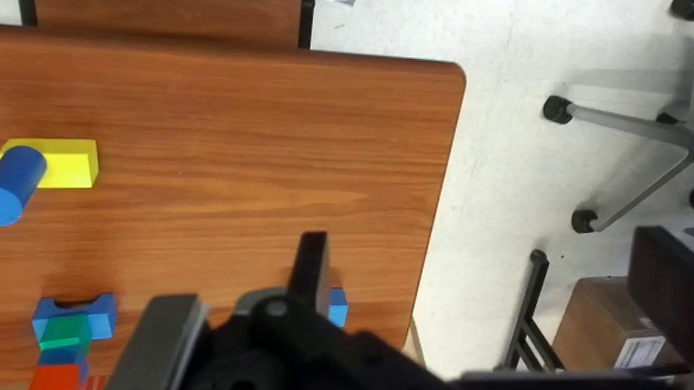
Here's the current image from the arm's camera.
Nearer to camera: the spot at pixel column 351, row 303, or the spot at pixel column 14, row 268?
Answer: The spot at pixel column 14, row 268, by the look of it.
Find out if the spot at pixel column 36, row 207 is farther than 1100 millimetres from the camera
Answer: Nope
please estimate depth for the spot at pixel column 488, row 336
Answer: Looks like 1744 millimetres.
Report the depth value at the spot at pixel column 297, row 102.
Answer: The camera is 469 millimetres from the spot at pixel column 297, row 102.
